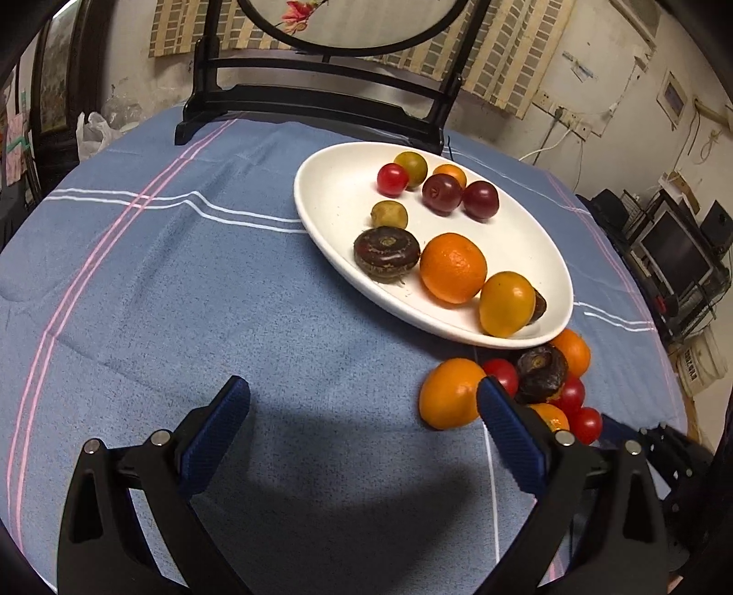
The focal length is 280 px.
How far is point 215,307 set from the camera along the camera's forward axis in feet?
0.478

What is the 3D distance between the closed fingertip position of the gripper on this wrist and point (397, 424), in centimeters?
3.4

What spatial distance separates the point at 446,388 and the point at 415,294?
0.237ft

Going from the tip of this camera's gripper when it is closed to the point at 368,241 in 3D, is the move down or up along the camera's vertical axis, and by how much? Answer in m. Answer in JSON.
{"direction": "up", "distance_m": 0.072}

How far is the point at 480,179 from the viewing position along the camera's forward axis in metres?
0.291

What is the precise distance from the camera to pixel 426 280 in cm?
17.1

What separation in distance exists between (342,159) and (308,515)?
0.274 meters

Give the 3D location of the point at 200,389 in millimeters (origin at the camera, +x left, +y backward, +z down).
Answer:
(79, -117, 43)

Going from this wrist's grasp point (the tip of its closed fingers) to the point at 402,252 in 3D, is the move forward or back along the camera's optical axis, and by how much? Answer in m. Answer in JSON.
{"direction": "forward", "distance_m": 0.039}

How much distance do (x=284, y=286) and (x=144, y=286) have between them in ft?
0.308

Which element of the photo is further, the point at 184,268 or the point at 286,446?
the point at 184,268

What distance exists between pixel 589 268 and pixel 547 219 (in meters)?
0.110

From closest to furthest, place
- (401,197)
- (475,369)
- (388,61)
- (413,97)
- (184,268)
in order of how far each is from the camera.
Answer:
(475,369) < (184,268) < (401,197) < (388,61) < (413,97)

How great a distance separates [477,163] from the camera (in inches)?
16.96

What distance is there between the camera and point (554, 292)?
207mm

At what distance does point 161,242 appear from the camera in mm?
160

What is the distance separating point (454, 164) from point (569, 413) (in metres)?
0.287

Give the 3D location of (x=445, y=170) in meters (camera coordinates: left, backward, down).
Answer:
(-0.088, -0.265, -0.138)

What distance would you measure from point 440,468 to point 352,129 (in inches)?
16.93

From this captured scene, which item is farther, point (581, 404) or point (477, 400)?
point (581, 404)

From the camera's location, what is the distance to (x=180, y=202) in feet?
0.610

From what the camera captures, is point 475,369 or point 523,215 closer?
point 475,369

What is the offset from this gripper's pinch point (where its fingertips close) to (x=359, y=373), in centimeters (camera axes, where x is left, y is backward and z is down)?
(0.1, -1.5, 0.4)

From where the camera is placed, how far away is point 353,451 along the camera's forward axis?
0.120m

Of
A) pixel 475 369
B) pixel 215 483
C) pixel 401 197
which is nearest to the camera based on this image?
pixel 215 483

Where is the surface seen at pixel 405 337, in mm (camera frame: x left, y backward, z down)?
(-26, -167, 21)

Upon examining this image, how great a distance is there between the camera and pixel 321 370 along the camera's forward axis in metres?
0.142
